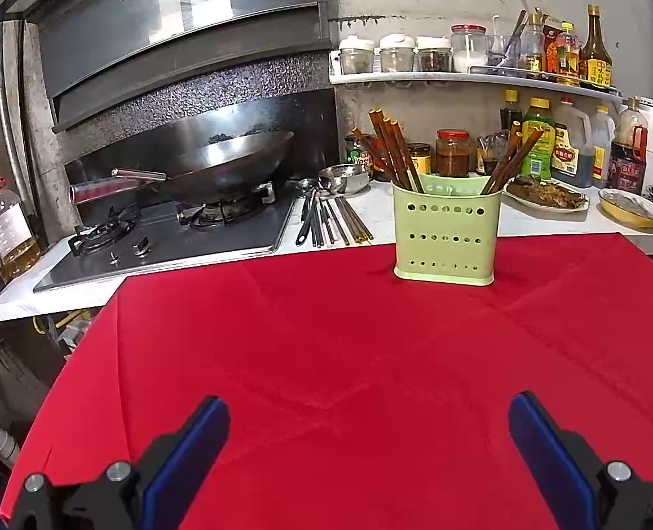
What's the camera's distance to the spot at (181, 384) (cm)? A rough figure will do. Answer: 36 cm
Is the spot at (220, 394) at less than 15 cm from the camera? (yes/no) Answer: no
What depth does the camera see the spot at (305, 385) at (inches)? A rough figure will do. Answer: 13 in
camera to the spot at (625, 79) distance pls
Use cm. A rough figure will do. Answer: 69 cm
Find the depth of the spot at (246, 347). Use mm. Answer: 402 mm
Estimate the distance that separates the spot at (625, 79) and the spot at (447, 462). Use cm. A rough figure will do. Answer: 124 cm
